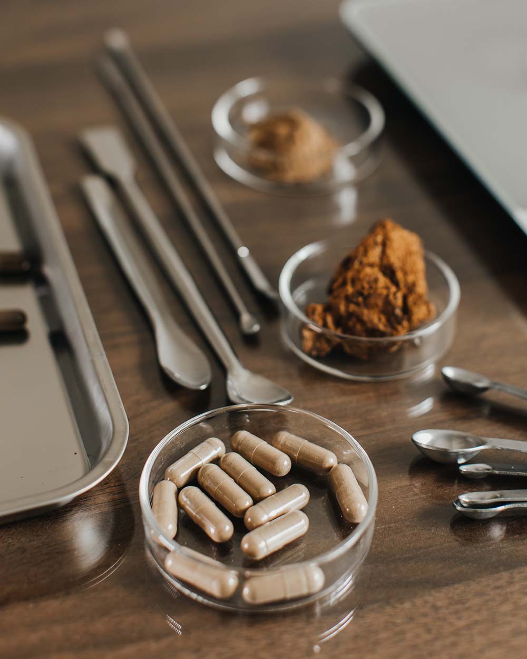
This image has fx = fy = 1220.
Find the distance between the spoon bowl located at (448, 445) and the camera.
Answer: About 33.1 centimetres.
distance from camera to the metal lab tool located at (174, 189)?
Answer: About 44.9 centimetres.
what depth is the glass dish rim located at (261, 571) at
Answer: About 28.9 centimetres.
Measure how far the capsule located at (284, 585) and the metal lab tool located at (174, 189) are from each other.
Answer: About 19.7 centimetres.
Which one is closer up, the glass petri dish with powder located at (298, 134) or the glass petri dish with capsules located at (287, 564)?
Answer: The glass petri dish with capsules.
Estimate the distance between the camera and point (195, 359).
Answer: About 36.5 centimetres.
What distance is point (95, 424) from the camera at?
Answer: About 34.7 centimetres.
Depth to the capsule located at (284, 585), please.
Answer: About 29.2 centimetres.
